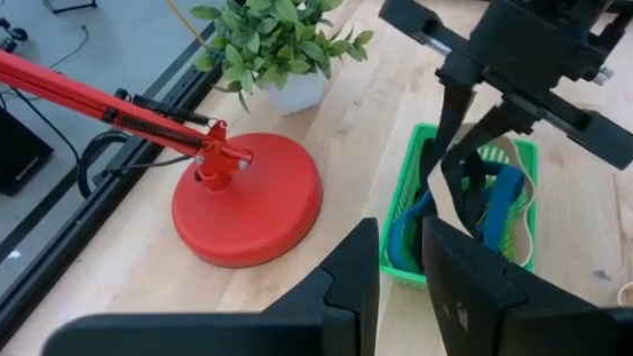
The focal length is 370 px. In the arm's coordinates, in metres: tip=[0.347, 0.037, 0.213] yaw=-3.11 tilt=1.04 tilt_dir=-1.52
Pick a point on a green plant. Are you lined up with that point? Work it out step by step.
Green plant: pixel (273, 44)
Where the gripper would land if lowered vertically: below the image
Gap right in the image ~ -0.098 m
Gap up in the image ~ 0.253 m
Image right, in the arm's axes = (cos(yaw), sin(yaw)) = (cos(-3.11), sin(-3.11)) = (-1.000, -0.032)
Image up, in the arm's axes = (-sin(yaw), cos(yaw)) = (0.032, -1.000)
Move = gap right * image right + gap up * image up = -0.098 * (-1.000, -0.032) + 0.253 * (0.032, -1.000) = (0.106, -0.250) m
Target = tip + move = (0.347, 0.037) + (0.106, -0.250) = (0.453, -0.213) m
Distance to move = sqrt(0.106**2 + (-0.250)**2) = 0.272 m
Lined up (within 0.02 m)? 0.272 >= 0.02, so no
